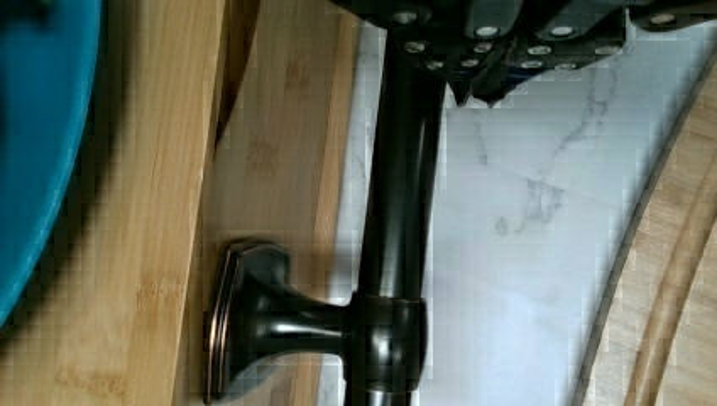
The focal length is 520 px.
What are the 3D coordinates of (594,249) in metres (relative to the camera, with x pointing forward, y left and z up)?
(0.213, -0.092, -0.021)

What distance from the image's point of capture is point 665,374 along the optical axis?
0.636ft

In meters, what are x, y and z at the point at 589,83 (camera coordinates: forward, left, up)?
(0.217, -0.092, 0.047)

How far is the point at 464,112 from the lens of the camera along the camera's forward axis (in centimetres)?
22.9

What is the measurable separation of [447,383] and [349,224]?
8.1cm

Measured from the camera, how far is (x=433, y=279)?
0.23m

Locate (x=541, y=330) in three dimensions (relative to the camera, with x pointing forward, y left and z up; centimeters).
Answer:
(21.6, -7.2, -5.5)

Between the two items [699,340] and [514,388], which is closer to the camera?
[699,340]

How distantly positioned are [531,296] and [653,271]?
0.153 feet

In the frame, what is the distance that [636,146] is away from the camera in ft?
0.69

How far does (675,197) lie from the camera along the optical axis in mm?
196

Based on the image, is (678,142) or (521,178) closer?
(678,142)

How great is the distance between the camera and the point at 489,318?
0.22 m

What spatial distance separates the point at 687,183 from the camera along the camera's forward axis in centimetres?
19.6

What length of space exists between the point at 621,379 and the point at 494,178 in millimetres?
92

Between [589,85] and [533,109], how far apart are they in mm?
24

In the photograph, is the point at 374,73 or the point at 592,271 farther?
the point at 374,73

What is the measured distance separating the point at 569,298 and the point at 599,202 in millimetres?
41

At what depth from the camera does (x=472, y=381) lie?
22.2 centimetres

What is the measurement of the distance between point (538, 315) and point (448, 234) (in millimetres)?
50

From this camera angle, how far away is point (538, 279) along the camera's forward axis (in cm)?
21.8
